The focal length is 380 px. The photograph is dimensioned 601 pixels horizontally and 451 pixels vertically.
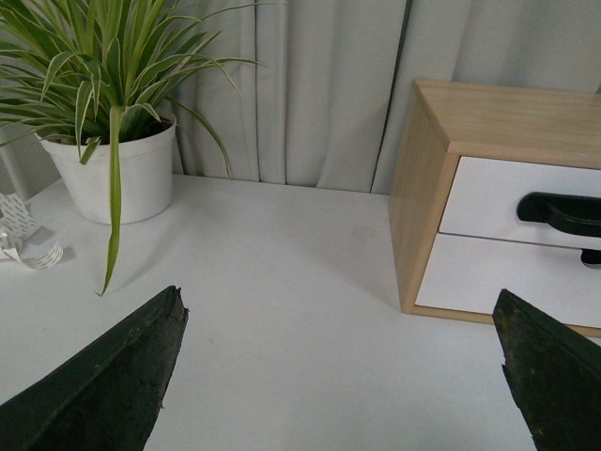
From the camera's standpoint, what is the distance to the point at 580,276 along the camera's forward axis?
366 mm

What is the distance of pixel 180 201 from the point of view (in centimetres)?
63.0

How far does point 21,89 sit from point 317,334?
452 mm

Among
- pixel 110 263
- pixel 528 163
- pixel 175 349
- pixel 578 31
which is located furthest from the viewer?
pixel 578 31

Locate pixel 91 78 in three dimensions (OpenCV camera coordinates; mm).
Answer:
(-193, -141, 344)

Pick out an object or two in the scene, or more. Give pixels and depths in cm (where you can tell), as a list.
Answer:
- handle [563,211]: 32.0 cm
- cabinet [423,188]
- curled paper strip [23,235]: 52.3 cm

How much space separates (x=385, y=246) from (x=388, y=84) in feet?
0.80

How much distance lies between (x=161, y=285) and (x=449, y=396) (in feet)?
1.12

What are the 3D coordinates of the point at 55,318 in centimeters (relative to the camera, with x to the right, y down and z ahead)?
(-26.7, 9.6, 40.6)

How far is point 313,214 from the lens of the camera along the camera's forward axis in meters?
0.62

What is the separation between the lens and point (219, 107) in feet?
2.06

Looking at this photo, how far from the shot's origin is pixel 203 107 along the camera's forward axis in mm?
633

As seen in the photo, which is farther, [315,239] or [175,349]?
[315,239]

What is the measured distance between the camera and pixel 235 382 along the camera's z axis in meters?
0.35

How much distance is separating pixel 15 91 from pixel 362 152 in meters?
0.49

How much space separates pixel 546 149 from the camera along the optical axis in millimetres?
314

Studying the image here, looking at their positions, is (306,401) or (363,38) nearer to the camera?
(306,401)

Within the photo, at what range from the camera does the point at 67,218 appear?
572 mm
